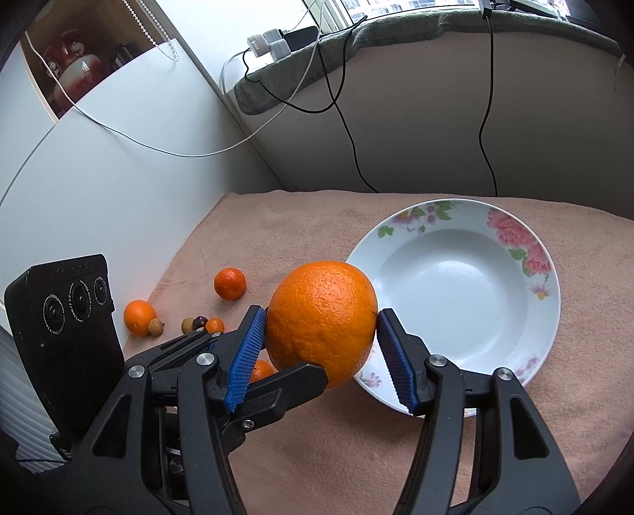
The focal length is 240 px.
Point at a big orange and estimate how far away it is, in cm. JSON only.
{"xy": [322, 310], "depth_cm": 10.2}
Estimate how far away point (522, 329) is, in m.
0.118
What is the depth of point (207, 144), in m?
0.451
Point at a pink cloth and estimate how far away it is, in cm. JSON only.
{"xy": [340, 453], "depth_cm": 13.4}
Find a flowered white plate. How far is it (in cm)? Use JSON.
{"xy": [467, 279], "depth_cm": 17.3}
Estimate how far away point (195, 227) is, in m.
0.463
